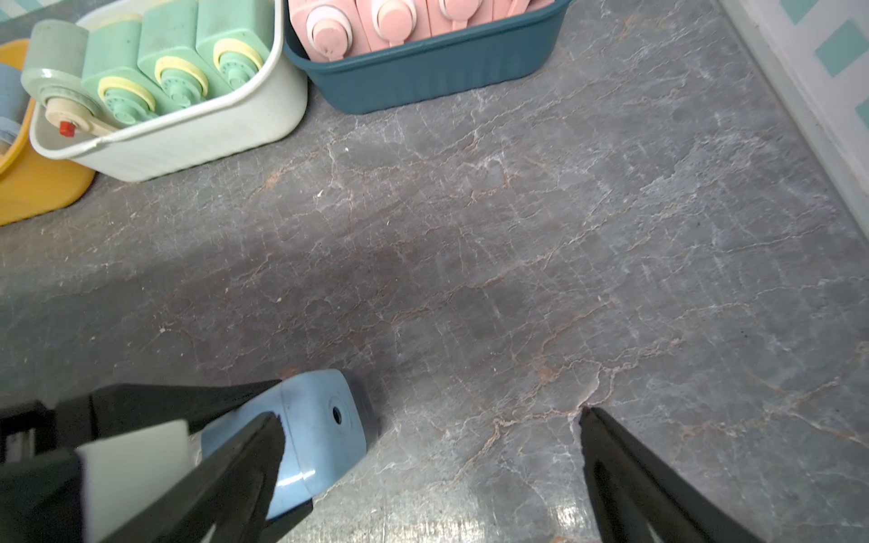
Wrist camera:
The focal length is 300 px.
tool tip to the white storage box at pixel 236,121, distance please
In cm, please.
=> Around 29.1 centimeters, I'd say.
